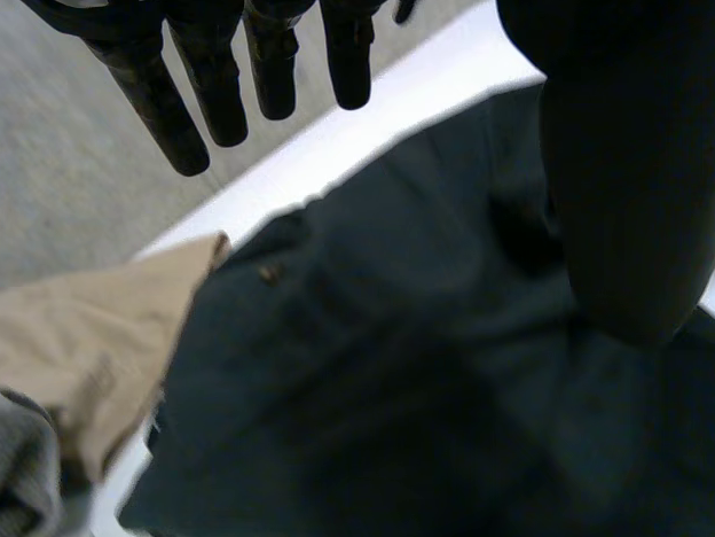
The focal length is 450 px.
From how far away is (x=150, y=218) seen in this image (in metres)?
0.65

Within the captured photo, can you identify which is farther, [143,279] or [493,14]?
[493,14]

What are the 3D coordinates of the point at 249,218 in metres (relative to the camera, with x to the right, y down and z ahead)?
(-0.141, -0.065, 0.587)

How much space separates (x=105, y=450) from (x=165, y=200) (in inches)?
16.55

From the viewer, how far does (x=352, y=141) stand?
0.65 m

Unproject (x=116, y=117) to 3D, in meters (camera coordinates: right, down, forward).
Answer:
(-0.318, -0.199, 0.593)

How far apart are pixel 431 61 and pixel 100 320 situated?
65.3 cm

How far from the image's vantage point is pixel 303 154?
676 millimetres

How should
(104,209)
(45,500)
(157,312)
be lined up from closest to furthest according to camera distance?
(45,500), (157,312), (104,209)

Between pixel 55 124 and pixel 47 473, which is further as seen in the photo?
pixel 55 124

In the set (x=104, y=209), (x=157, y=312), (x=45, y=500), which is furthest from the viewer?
(x=104, y=209)

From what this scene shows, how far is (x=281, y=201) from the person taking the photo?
59.2cm

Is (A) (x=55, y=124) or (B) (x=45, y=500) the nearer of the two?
(B) (x=45, y=500)

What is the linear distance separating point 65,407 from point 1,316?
6.18 inches

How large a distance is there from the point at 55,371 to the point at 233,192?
14.57 inches

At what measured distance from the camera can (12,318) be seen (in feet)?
1.37

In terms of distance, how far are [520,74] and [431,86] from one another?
137mm

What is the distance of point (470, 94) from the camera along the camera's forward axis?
2.127 ft

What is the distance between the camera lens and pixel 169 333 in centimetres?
39.7

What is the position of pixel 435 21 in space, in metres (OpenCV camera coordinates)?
(0.147, -0.462, 0.838)

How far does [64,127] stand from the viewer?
1.853 ft

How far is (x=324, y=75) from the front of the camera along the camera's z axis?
0.74m

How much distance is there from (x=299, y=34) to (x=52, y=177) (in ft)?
1.34
